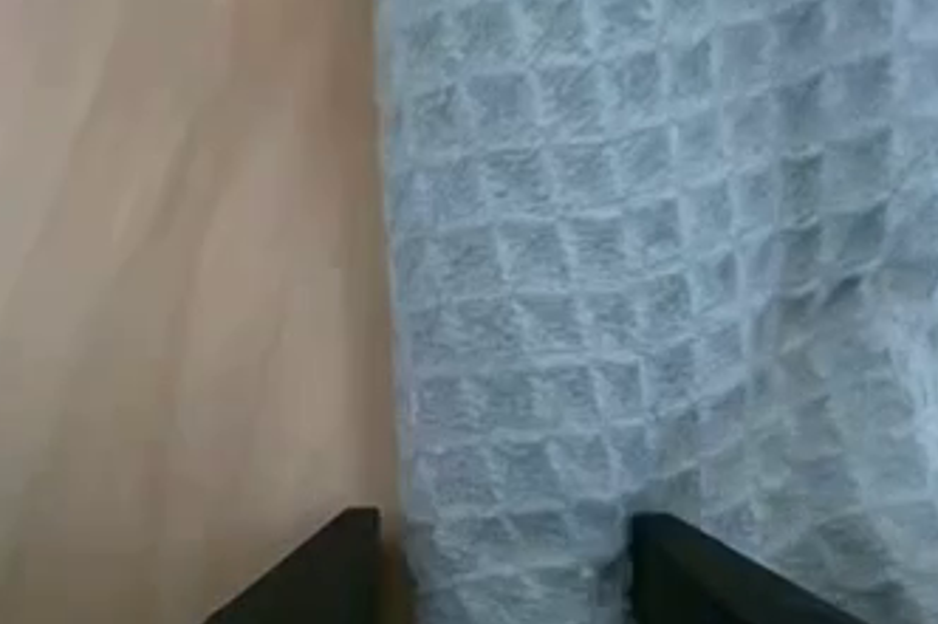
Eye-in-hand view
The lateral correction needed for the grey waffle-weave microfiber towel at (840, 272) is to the right.
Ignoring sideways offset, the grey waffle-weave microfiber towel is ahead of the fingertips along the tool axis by 21 millimetres.
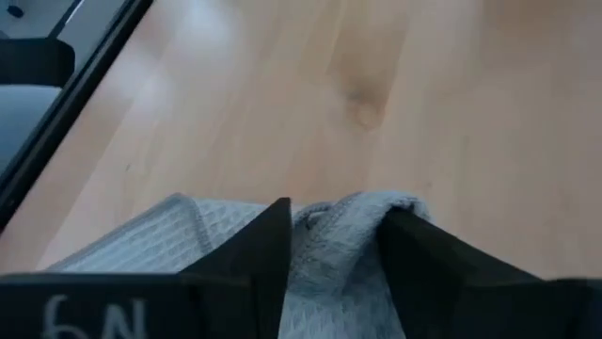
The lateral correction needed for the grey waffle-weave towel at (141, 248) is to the left.
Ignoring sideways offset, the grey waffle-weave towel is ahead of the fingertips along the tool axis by 61 millimetres.
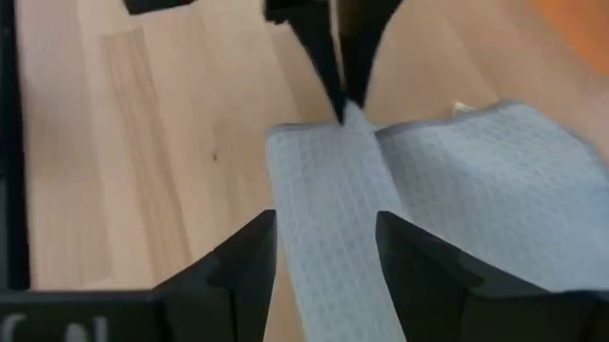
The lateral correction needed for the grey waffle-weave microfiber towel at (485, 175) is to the right.
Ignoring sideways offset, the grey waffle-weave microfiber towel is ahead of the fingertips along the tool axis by 89 millimetres.
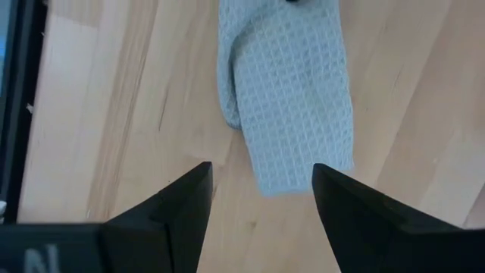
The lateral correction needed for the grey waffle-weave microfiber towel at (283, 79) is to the right.
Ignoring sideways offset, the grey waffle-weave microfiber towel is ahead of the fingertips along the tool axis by 101 millimetres.
